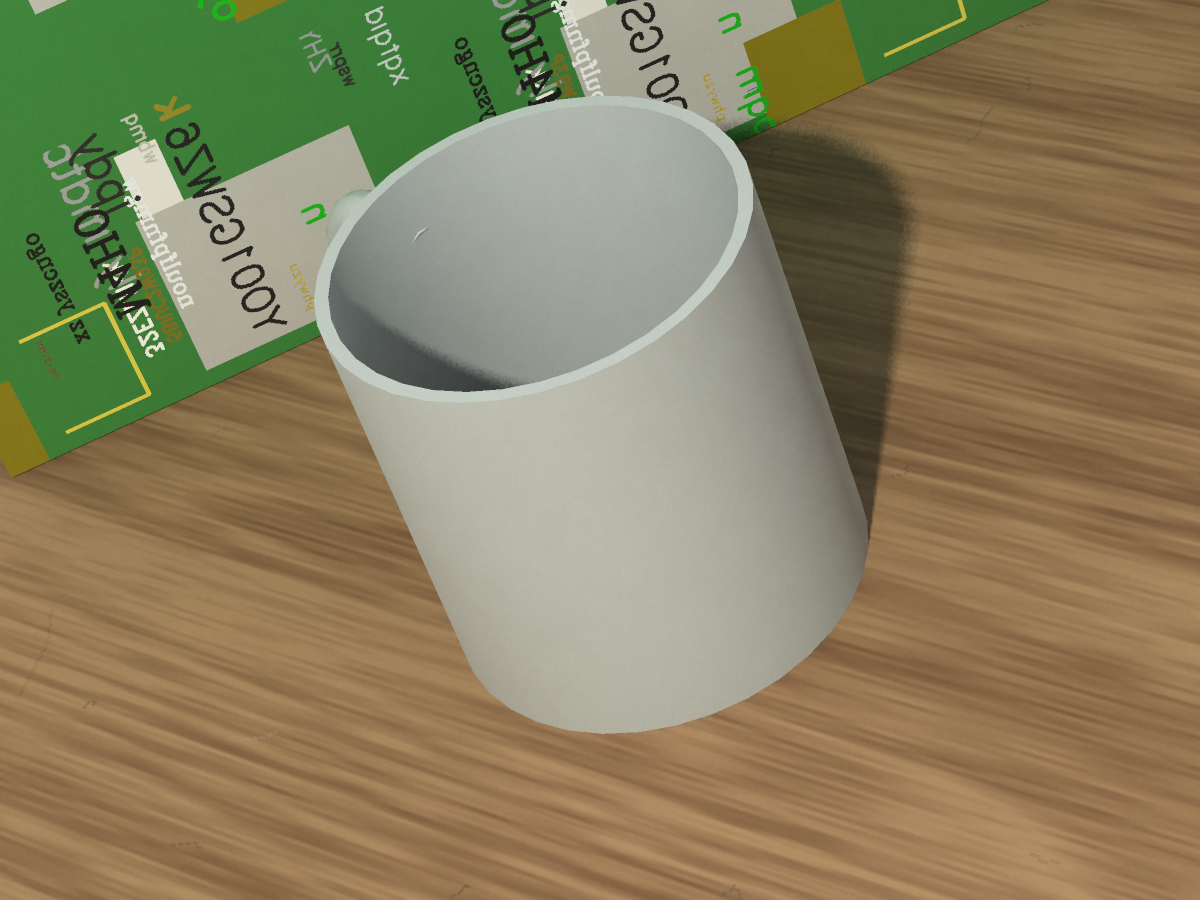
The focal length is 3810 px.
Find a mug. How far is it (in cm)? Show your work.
Pixel: (619, 470)
Opposite edges: (478, 123), (735, 702)
Size in the image = √((735 − 478)² + (702 − 123)²) = 633 px
Real size ≈ 13.1 cm
Distance from the camera = focal length × real size / size in the image = 3810 × 13.1 / 633 = 78.8 cm
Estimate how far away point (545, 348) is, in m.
0.828
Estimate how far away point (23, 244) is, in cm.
87.1
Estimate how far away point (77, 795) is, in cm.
82.1
